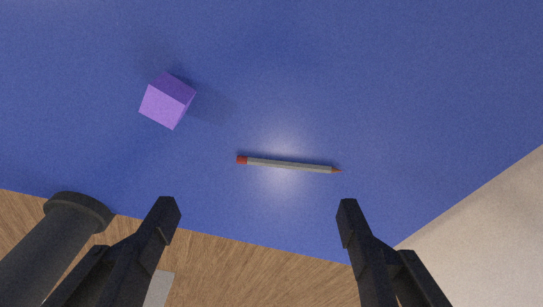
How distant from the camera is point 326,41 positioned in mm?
187

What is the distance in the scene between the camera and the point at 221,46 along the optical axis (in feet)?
0.630

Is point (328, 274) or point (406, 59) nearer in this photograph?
point (406, 59)

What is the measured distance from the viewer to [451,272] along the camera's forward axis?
39.2 centimetres

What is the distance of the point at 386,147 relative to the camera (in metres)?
0.253

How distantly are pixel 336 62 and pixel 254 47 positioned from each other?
0.075m

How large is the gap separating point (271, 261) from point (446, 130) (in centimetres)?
224.6

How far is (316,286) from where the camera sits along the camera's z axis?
98.78 inches

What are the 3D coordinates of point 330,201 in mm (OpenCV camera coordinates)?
(86, 70, 318)

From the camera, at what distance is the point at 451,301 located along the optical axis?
1.248ft

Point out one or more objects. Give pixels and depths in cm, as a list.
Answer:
- pencil (286, 164): 26.5 cm
- cube (166, 100): 19.1 cm

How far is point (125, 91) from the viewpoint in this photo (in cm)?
22.3

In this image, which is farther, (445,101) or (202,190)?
(202,190)

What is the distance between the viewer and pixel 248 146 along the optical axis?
10.25 inches

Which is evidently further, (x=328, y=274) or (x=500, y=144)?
(x=328, y=274)

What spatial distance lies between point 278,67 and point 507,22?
0.185 metres

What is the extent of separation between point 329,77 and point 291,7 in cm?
6.7

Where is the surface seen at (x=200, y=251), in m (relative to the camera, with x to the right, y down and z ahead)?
(-0.687, 0.954, 2.103)
